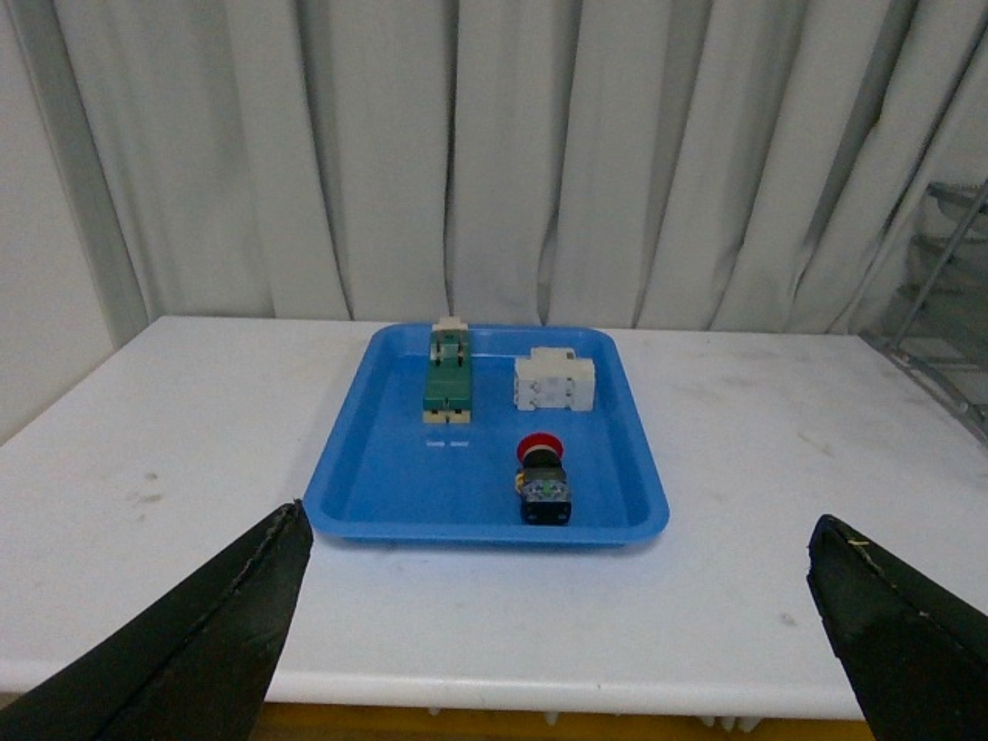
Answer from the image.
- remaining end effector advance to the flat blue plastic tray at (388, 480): 32.6 centimetres
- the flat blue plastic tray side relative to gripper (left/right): Left
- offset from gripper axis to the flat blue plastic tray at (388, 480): 9.6 centimetres left, 26.1 centimetres down
